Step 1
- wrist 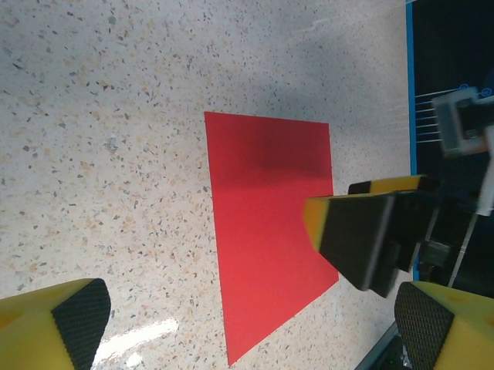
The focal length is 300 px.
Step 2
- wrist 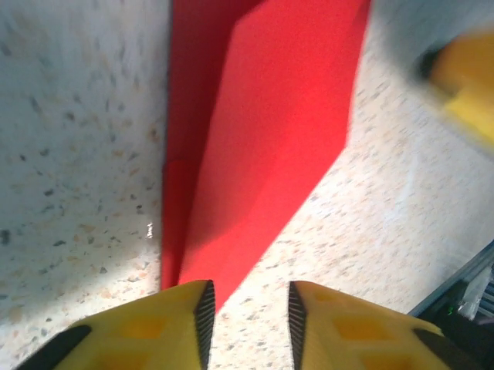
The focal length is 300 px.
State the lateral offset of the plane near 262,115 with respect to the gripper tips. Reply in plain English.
For the plane near 262,115: 4 mm right.

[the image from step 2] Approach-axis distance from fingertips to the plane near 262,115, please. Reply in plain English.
50 mm more.

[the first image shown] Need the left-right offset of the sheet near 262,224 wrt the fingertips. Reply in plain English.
Roughly 10 mm right for the sheet near 262,224.

